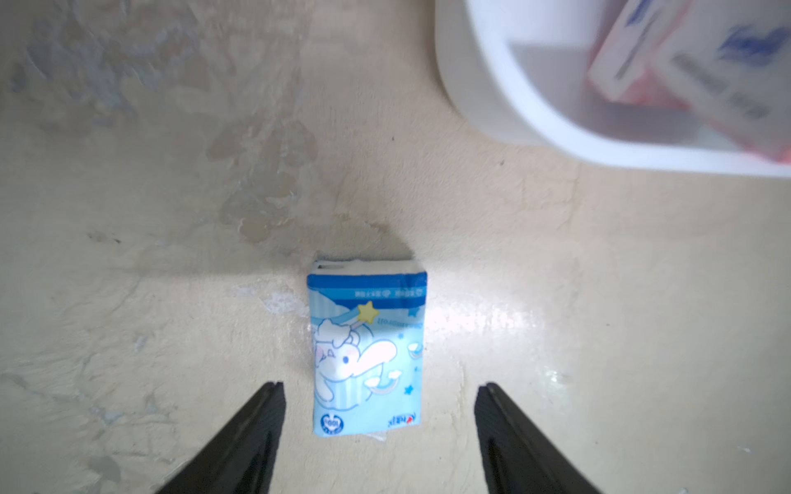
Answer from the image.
**From the fingertips, how far forward (along the gripper axis) is the light blue packet located at (368, 351)?**
0.8 in

